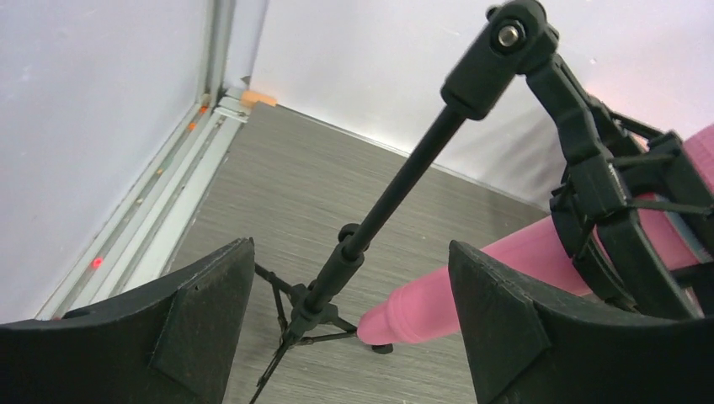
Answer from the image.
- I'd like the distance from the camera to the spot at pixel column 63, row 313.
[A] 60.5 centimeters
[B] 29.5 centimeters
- B
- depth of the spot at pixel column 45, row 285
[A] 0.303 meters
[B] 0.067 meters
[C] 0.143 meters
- A
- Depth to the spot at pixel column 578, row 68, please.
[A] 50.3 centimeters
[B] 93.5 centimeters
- A
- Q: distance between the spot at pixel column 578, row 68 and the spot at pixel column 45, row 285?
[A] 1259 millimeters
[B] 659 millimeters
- B
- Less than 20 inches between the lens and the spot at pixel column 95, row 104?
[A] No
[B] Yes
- B
